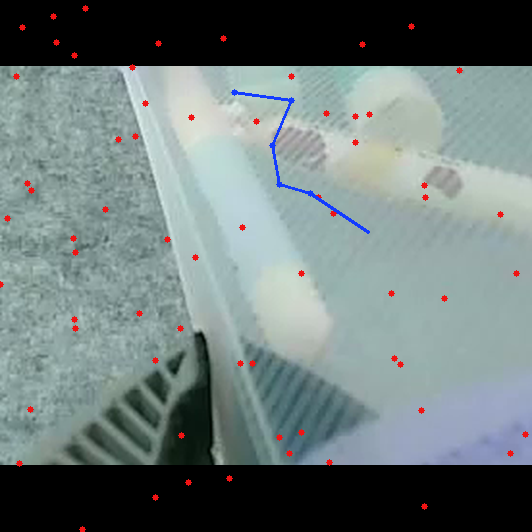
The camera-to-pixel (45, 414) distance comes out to 26.4cm.
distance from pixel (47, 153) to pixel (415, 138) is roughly 12.0cm
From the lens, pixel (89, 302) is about 26.2cm away.
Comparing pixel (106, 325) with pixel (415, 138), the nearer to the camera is pixel (415, 138).
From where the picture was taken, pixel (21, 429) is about 26.5cm away.
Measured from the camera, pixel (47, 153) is 25.7cm away.
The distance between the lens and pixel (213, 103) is 19.9cm.
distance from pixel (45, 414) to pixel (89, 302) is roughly 3.6cm
